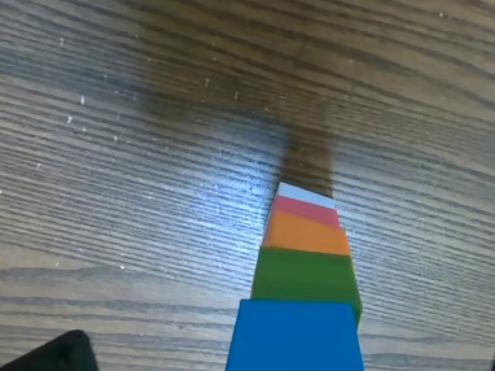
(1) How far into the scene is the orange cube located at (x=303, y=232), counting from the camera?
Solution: About 5.2 in.
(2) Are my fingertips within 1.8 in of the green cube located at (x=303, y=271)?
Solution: Yes.
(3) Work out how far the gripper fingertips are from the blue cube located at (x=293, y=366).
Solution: About 0.3 in.
